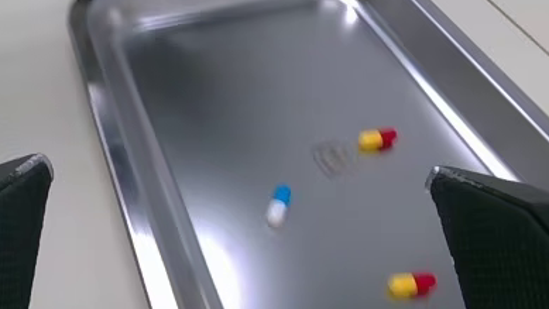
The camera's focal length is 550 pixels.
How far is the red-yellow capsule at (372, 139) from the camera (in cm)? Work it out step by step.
Physical size ≈ 1.8 cm
Edges: (359, 139), (394, 139)
Size in pixels = 394 - 359 = 35 px
Distance = focal length · physical size / size in pixels = 550 · 1.8 / 35 = 28.3 cm
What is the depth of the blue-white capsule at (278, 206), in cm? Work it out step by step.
Physical size ≈ 2.1 cm
Edges: (271, 226), (286, 185)
Size in pixels = √((286 - 271)² + (226 - 185)²) = 44 px
Distance = focal length · physical size / size in pixels = 550 · 2.1 / 44 = 26.2 cm
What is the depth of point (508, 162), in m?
0.269
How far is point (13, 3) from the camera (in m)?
0.350
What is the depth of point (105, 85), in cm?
27.0
